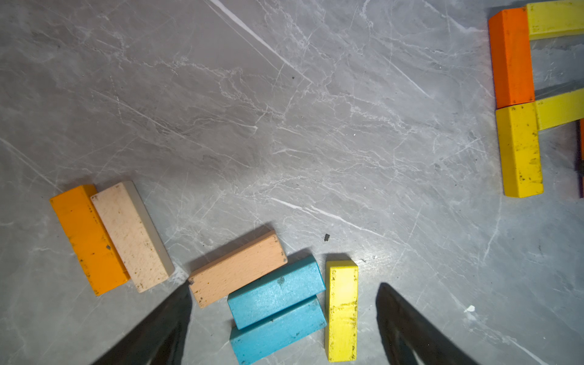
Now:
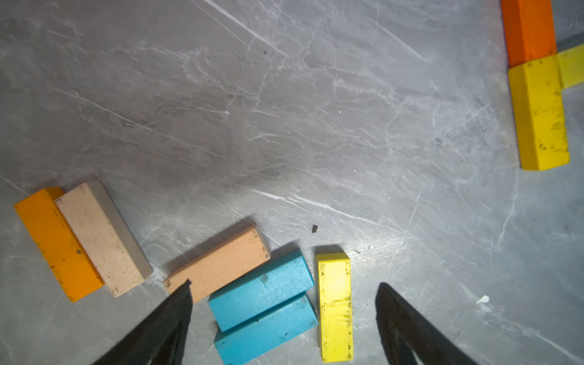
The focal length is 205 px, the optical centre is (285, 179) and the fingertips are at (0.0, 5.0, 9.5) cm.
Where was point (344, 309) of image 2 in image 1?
[351, 312]
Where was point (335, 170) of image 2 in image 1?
[348, 185]
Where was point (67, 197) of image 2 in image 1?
[102, 195]
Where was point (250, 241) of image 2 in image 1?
[271, 246]
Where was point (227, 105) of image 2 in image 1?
[256, 121]
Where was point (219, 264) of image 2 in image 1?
[241, 265]
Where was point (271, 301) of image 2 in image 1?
[286, 302]
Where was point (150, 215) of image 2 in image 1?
[177, 216]
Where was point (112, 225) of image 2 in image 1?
[143, 224]
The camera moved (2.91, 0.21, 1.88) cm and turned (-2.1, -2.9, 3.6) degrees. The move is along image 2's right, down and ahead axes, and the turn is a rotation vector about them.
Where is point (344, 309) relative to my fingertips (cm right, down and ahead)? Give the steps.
In image 1: (351, 312)
Lens distortion: small
With the camera's turn undone = (351, 312) rotated by (2.1, 2.9, -3.6) degrees = (369, 299)
Disparity in x = 369 - 344 = 25 px
Pixels from centre = 369 - 285 = 84 px
Depth = (focal length * move right - pixels from centre * move ahead) / disparity = (205 * 2.91 - 84 * 1.88) / 25 = (596.55 - 157.92) / 25 = 438.63 / 25 = 17.5 cm
Right of the camera ≈ 5.1 cm
Down from the camera ≈ 10.4 cm
From the fingertips = (right, down, depth) - fingertips = (5.1, 10.4, 17.5) - (0.0, 5.0, 9.5) = (5.1, 5.4, 8.0) cm
Between the fingers? no
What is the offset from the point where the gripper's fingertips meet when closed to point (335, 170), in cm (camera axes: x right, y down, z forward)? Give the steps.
In image 1: (348, 185)
Lens distortion: small
With the camera's turn undone = (348, 185) rotated by (2.1, 2.9, -3.6) degrees = (360, 173)
Disparity in x = 360 - 335 = 25 px
Pixels from centre = 360 - 285 = 75 px
Depth = (focal length * move right - pixels from centre * move ahead) / disparity = (205 * 2.91 - 75 * 1.88) / 25 = (596.55 - 141) / 25 = 455.55 / 25 = 18.2 cm
Right of the camera = (x - centre x) * depth / focal length = (335 - 285) * 18.2 / 205 = 4.4 cm
Down from the camera = (y - centre y) * depth / focal length = (170 - 179) * 18.2 / 205 = -0.8 cm
From the fingertips = (right, down, depth) - fingertips = (4.4, -0.8, 18.2) - (0.0, 5.0, 9.5) = (4.4, -5.8, 8.7) cm
Between the fingers? no
